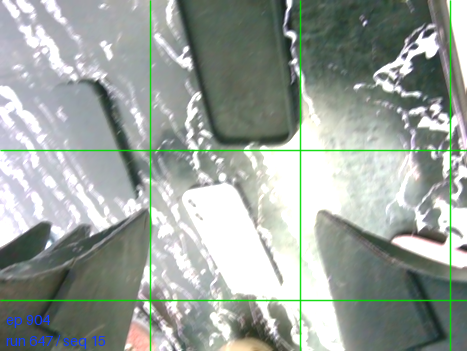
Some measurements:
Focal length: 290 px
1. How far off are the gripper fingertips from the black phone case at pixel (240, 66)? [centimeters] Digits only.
12.6
